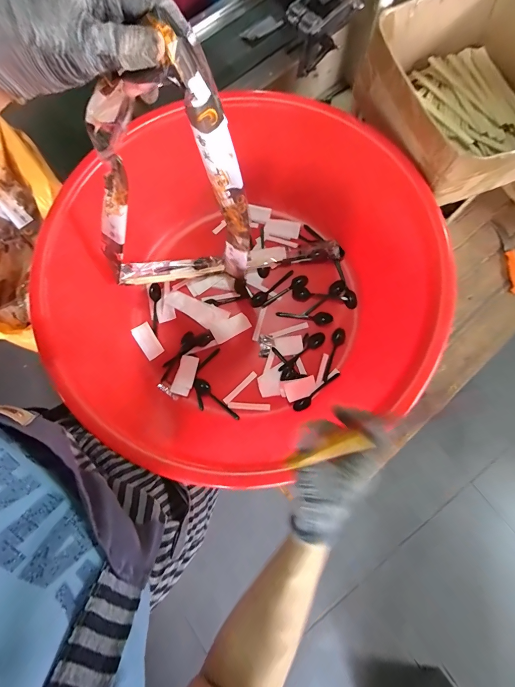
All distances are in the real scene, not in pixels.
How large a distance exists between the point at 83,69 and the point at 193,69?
0.076 metres

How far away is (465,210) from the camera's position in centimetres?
77.8

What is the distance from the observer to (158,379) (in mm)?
703

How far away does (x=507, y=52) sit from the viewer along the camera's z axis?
0.610 m

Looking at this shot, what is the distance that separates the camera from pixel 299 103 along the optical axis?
1.898ft

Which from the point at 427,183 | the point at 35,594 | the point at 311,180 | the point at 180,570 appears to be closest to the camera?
the point at 35,594

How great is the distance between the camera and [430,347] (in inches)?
19.26

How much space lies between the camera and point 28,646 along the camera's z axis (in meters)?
0.170

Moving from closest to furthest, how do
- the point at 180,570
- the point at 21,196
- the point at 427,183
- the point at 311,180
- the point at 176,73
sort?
1. the point at 176,73
2. the point at 180,570
3. the point at 427,183
4. the point at 311,180
5. the point at 21,196

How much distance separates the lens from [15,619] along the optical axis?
0.570 feet

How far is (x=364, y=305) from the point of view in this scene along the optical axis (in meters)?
0.679

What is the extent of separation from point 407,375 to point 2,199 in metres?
0.926

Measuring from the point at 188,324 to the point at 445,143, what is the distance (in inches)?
22.31

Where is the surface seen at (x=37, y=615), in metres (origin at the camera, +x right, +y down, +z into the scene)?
(-0.125, 0.155, 0.180)

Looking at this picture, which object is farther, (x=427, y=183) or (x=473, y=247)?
(x=473, y=247)

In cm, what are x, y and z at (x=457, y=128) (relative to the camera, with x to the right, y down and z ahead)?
(39.1, -42.0, 61.9)

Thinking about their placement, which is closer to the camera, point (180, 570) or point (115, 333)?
point (180, 570)

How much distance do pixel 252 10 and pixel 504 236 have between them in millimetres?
895

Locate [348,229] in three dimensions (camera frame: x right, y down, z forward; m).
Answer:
(0.202, -0.252, 0.702)

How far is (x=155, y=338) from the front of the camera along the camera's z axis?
720mm

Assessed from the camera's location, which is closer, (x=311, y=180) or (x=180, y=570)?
(x=180, y=570)

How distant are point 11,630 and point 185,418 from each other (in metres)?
0.504

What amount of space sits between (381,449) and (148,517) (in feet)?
1.706
